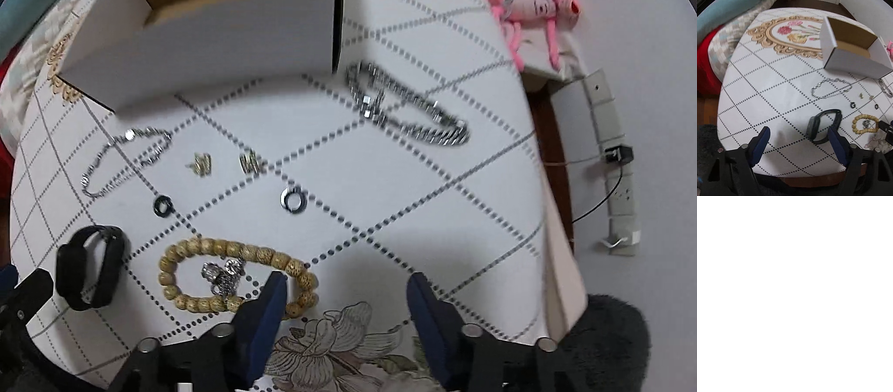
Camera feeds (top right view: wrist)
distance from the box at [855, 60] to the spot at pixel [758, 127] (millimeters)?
Around 227 millimetres
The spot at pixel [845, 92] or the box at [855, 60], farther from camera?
The spot at pixel [845, 92]
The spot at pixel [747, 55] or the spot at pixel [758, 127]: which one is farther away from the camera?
The spot at pixel [747, 55]
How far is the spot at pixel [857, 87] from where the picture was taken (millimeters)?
Around 180 millimetres
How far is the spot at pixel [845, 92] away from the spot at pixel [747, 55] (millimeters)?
Around 255 millimetres
